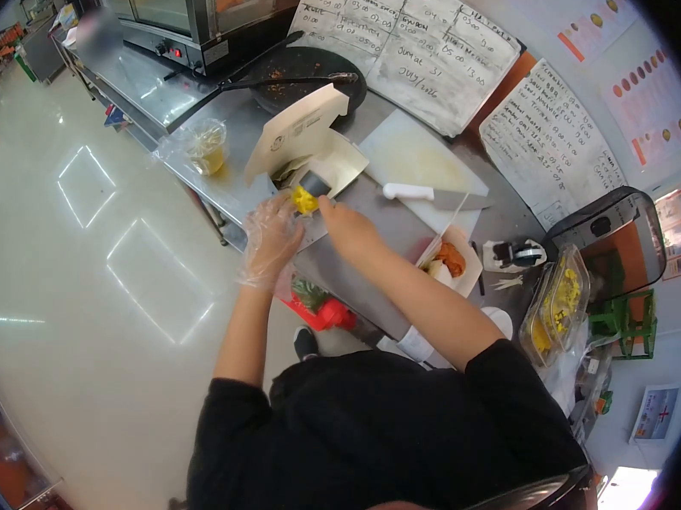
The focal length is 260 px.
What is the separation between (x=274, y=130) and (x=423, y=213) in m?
0.365

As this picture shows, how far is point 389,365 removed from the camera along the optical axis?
150.8 cm

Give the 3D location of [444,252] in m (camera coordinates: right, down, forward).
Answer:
(0.220, -0.006, 0.524)

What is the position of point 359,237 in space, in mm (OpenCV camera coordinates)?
(27, -25, 374)

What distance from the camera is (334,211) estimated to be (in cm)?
40.0

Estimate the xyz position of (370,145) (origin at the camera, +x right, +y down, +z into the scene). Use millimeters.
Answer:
(77, -267, 603)

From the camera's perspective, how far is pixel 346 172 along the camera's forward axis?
1.832 feet

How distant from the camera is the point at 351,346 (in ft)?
4.134

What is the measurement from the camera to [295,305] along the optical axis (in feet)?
3.549

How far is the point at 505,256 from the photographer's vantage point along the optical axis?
0.555 meters

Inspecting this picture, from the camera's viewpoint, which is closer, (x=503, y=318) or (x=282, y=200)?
(x=282, y=200)

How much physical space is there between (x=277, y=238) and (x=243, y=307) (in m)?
0.121

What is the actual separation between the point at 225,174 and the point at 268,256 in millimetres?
257

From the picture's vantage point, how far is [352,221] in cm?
38.8

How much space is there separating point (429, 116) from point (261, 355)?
0.732 metres

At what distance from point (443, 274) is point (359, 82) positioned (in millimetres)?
512

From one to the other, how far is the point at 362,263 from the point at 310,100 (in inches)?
11.47

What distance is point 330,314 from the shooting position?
109.2cm

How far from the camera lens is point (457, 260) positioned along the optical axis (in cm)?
52.2
